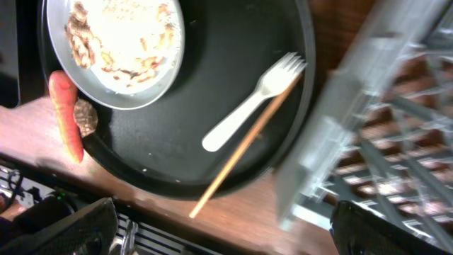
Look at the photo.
end effector lateral offset to the chopstick at 243,144: right 23 mm
distance, fingertips to the white fork at 252,106: 190 mm
the chopstick at 243,144 forward separation from fingertips along the approach axis: 177 mm
